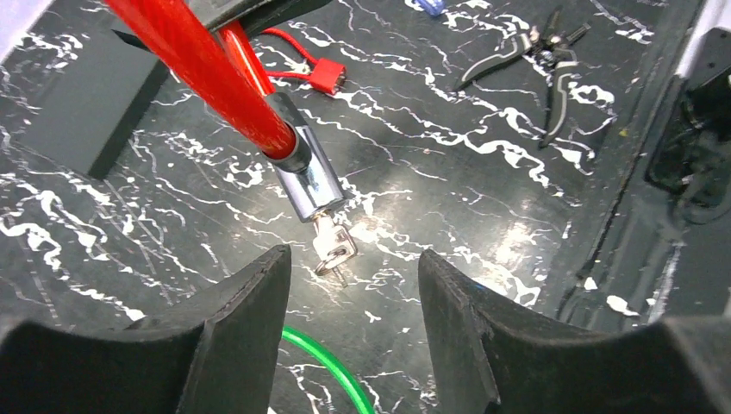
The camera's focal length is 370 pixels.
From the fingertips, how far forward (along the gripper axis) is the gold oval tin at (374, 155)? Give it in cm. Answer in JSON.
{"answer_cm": null}

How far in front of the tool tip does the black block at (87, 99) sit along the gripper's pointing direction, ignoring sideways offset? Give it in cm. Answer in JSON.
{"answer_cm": 28.8}

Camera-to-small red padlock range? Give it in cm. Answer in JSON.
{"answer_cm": 41.7}

